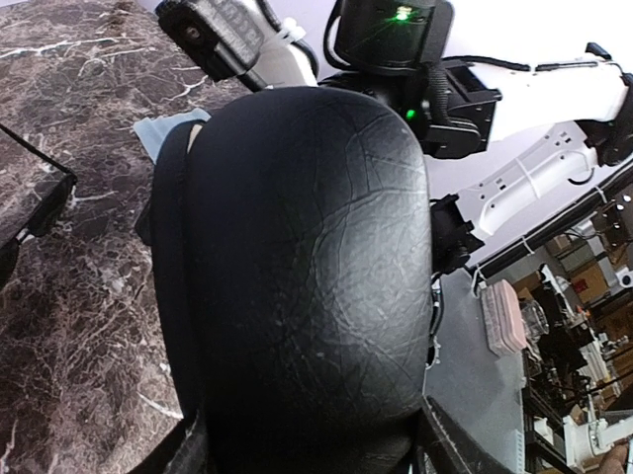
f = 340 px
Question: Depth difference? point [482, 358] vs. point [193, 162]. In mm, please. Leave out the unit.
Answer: 486

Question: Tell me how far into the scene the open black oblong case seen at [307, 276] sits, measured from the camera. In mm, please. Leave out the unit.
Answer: 71

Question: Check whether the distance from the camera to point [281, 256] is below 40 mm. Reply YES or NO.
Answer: NO

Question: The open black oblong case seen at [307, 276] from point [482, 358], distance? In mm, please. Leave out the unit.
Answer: 631

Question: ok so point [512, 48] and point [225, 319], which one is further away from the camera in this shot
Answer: point [512, 48]

